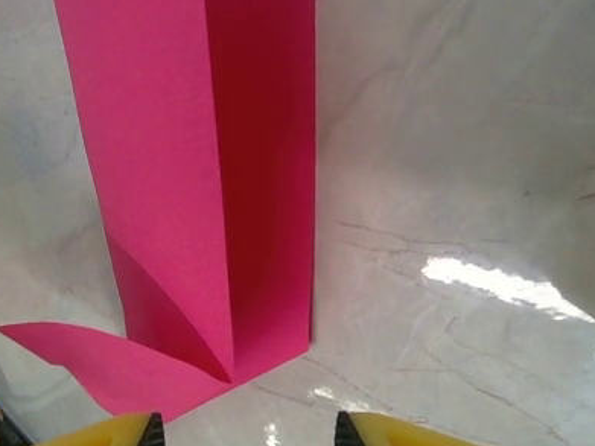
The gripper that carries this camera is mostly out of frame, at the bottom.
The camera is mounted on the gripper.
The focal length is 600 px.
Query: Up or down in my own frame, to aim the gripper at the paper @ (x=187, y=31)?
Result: up
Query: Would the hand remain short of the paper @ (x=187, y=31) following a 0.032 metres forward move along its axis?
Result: yes
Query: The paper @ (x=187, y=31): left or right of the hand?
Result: left
